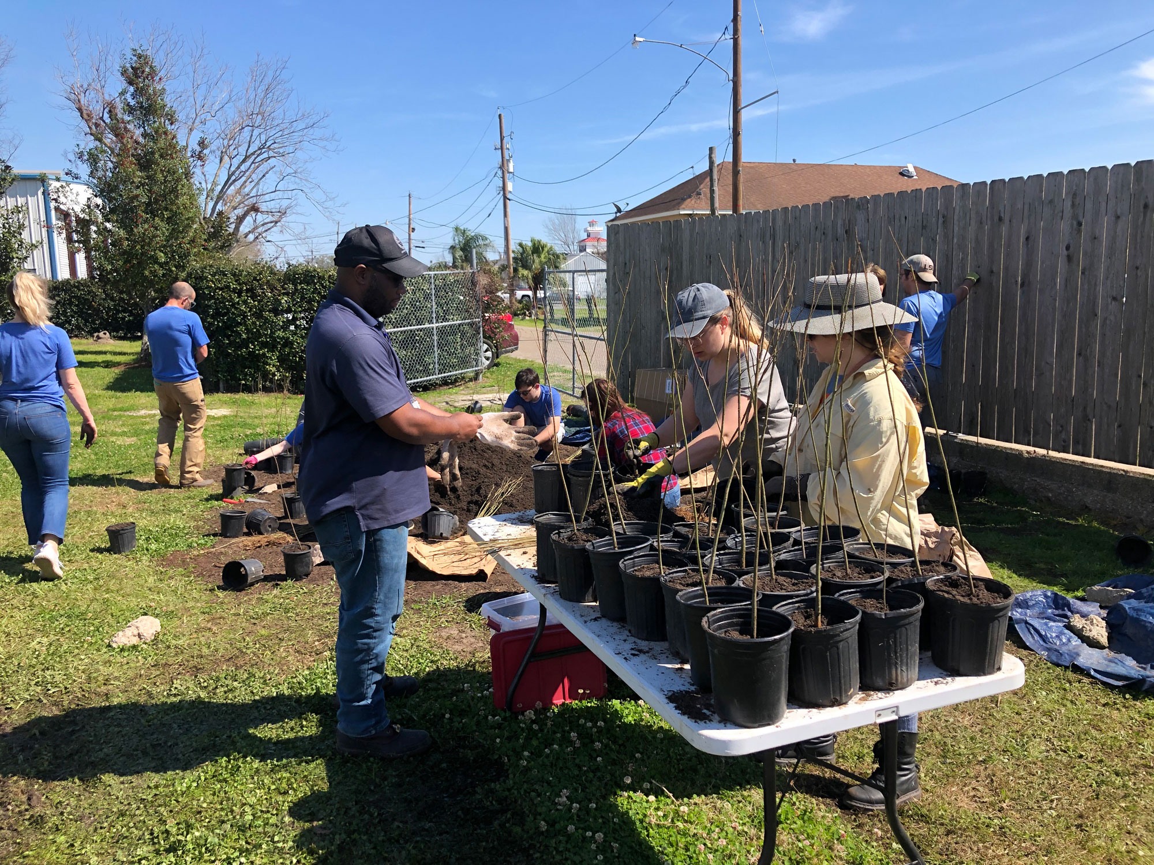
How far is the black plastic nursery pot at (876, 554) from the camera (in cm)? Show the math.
Opposite edges: (846, 545), (914, 558)
Actual span: about 22.7 cm
Span in the image = sqrt((914 - 846)^2 + (558 - 545)^2) = 69 px
Focal length: about 800 px
Depth = focal length * actual span / span in the image = 800 * 22.7 / 69 = 263.2 cm
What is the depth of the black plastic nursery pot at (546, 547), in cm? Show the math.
Opposite edges: (556, 511), (556, 581)
Actual span: about 26.0 cm
Span in the image = 581 - 511 = 70 px
Depth = focal length * actual span / span in the image = 800 * 26.0 / 70 = 297.1 cm
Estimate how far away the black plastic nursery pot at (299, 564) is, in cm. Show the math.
Opposite edges: (297, 542), (297, 580)
Actual span: about 25.0 cm
Span in the image = 580 - 542 = 38 px
Depth = focal length * actual span / span in the image = 800 * 25.0 / 38 = 526.3 cm
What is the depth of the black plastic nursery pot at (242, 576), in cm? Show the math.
Opposite edges: (222, 574), (263, 574)
Actual span: about 26.7 cm
Span in the image = 263 - 222 = 41 px
Depth = focal length * actual span / span in the image = 800 * 26.7 / 41 = 521.0 cm
